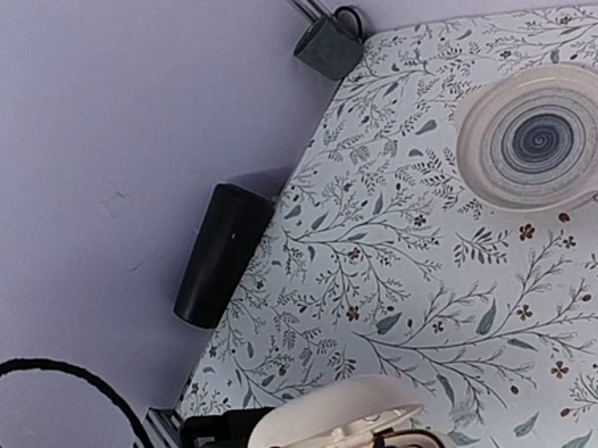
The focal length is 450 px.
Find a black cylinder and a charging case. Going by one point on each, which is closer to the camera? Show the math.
Black cylinder: pixel (239, 214), depth ~ 64.4 cm
Charging case: pixel (324, 430), depth ~ 10.7 cm
Compare the depths: 10.7 < 64.4
Answer: charging case
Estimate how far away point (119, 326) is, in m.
0.630
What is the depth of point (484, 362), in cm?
37.4
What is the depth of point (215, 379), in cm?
60.2
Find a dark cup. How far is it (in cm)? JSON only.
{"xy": [328, 48], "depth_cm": 70.4}
